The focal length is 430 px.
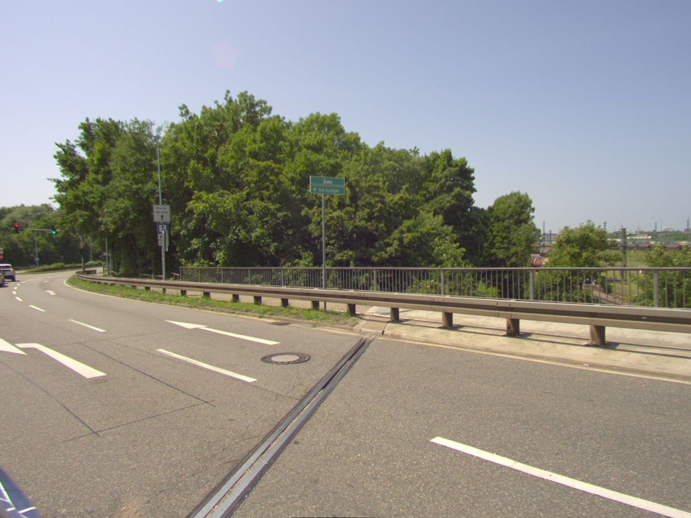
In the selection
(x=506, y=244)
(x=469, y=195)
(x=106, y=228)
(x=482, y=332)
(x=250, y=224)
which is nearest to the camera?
(x=482, y=332)

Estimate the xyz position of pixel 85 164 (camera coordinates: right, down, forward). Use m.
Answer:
(-22.63, -8.01, 36.87)

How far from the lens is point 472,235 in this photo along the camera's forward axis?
50.0 meters

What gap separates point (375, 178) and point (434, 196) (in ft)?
112

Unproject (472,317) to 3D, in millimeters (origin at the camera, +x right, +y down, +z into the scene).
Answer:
(2783, 1251, 9562)

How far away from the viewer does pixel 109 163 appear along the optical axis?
32.8 m

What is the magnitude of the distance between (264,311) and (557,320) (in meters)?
7.49

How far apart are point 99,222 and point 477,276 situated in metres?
28.7

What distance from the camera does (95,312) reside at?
14.2 m

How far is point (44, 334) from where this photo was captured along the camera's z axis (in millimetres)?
9516

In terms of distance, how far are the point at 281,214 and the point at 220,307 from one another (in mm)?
7827

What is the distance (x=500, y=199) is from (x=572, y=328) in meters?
65.3

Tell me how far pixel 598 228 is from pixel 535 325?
34187mm

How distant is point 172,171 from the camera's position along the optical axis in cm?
2590

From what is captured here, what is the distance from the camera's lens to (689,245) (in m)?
20.4

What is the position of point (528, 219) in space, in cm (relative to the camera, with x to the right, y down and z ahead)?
(2770, -578, 6609)

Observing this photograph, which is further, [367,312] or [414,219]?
[414,219]

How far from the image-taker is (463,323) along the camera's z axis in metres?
8.96

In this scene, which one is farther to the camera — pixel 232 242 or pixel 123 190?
pixel 123 190

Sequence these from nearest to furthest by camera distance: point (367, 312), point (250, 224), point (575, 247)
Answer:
point (367, 312)
point (250, 224)
point (575, 247)

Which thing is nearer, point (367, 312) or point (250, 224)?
point (367, 312)

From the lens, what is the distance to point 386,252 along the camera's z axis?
1839cm

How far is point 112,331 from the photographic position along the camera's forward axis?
9817 millimetres
